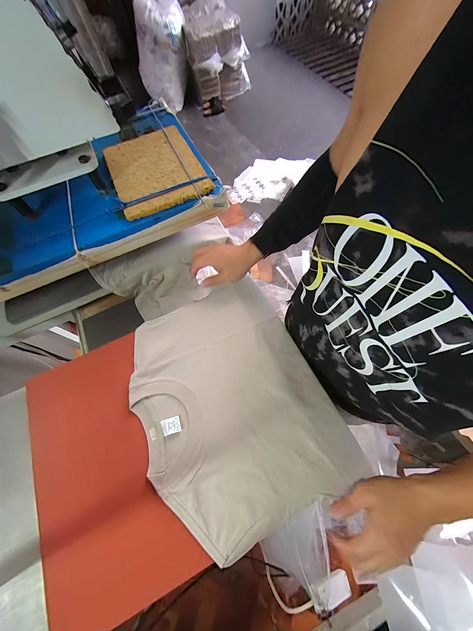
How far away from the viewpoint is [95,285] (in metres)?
0.550

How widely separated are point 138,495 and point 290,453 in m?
0.253

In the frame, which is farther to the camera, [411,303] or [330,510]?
[330,510]

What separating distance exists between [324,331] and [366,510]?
0.245 meters

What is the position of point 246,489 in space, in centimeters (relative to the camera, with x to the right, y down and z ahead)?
(1.6, 27.2, 35.4)

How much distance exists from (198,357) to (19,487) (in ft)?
1.224

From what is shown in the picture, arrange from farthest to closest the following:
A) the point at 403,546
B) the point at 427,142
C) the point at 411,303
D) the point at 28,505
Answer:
the point at 28,505 → the point at 403,546 → the point at 411,303 → the point at 427,142

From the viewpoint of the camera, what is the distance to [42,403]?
0.421 metres

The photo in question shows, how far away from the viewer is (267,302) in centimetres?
49.8

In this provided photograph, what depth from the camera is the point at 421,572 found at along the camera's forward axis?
1.169 feet

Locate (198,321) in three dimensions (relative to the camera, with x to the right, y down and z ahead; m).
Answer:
(-0.078, 0.012, 0.469)

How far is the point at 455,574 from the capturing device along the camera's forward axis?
1.106ft

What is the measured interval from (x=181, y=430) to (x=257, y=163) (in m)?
2.518

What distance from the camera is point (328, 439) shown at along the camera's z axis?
383 millimetres

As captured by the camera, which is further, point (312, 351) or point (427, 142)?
point (312, 351)

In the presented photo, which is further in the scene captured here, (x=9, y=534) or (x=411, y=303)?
(x=9, y=534)

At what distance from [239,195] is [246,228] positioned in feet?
1.609

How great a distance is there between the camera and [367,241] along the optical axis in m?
0.217

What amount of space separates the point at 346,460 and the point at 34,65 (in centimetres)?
71.1

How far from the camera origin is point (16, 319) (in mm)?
516

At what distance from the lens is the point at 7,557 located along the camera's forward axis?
0.353 meters

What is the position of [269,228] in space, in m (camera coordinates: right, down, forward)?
(0.065, -0.170, 0.444)

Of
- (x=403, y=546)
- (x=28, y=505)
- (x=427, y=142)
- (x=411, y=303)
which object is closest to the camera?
(x=427, y=142)
